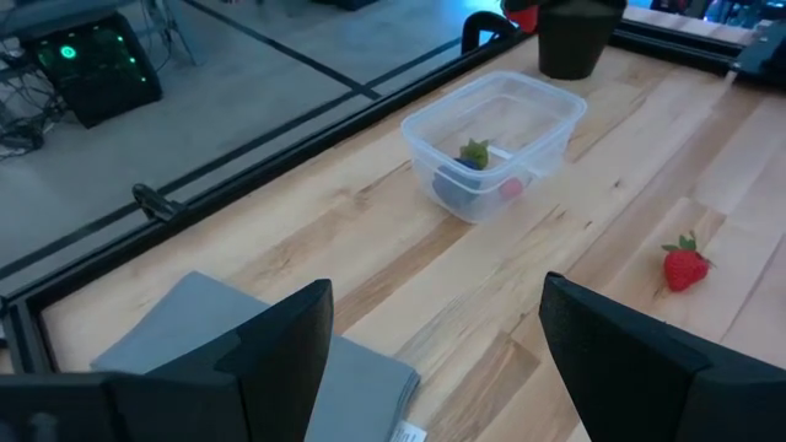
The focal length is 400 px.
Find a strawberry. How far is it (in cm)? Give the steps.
Location: (685, 265)
Endpoints: (674, 246), (694, 283)
Apparent size = √((694 - 674)² + (283 - 246)²) = 42 px
Physical size ≈ 3.4 cm
Distance from the camera = focal length × physical size / apparent size = 400 × 3.4 / 42 = 32.4 cm
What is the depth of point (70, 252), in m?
1.618
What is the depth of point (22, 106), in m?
2.263
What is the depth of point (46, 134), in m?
2.273
